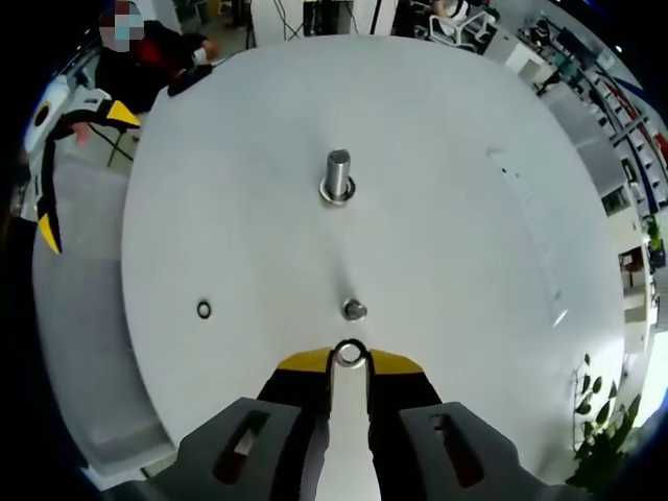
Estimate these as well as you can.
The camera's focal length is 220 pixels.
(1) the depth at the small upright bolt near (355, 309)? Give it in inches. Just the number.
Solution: 7.7
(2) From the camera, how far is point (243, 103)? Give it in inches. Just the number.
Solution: 10.1
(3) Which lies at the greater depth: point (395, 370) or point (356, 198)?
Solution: point (356, 198)
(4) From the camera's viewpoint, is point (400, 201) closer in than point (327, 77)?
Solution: yep
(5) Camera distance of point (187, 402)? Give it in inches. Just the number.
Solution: 6.4
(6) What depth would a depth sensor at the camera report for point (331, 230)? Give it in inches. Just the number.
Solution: 8.6
